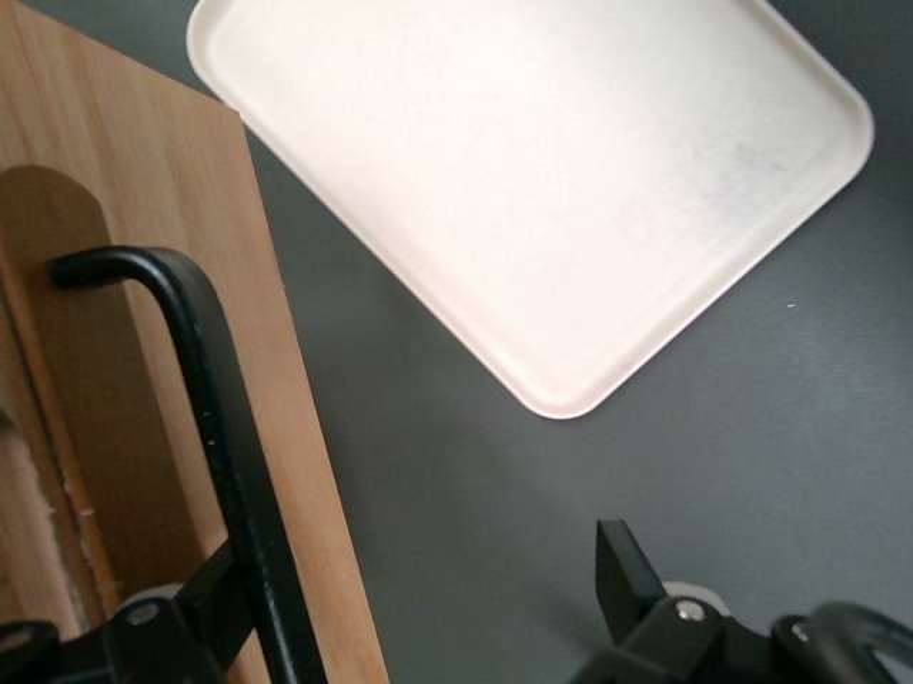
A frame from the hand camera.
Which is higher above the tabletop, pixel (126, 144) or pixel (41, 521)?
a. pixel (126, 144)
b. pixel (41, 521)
b

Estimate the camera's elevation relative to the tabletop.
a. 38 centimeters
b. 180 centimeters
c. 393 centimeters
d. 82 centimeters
a

